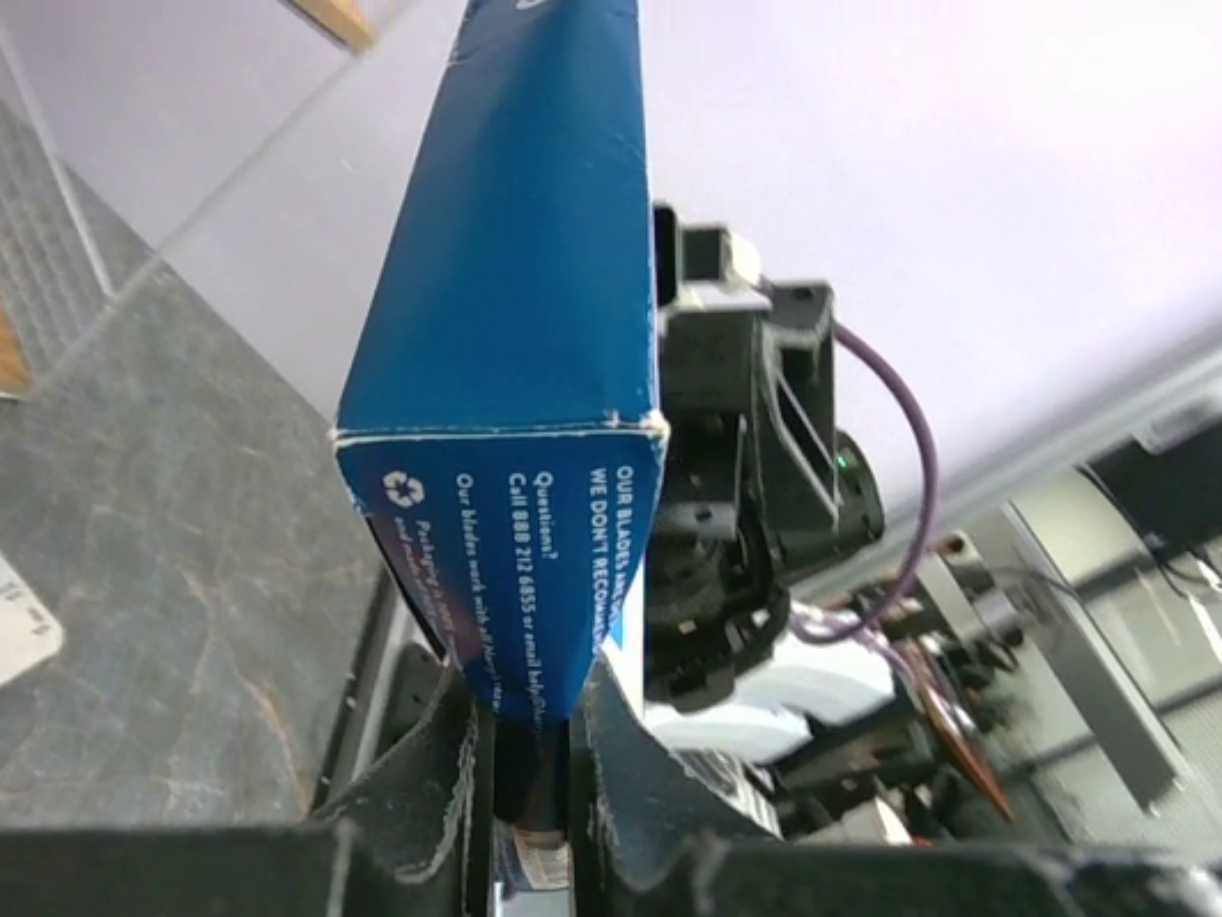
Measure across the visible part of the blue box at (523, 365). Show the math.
True size ≈ 3.1 cm
Opposite edges: (354, 365), (655, 365)
Size in pixels = 655 - 354 = 301 px
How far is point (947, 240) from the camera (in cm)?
66.7
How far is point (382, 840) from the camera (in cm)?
7.4
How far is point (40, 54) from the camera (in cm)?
58.9
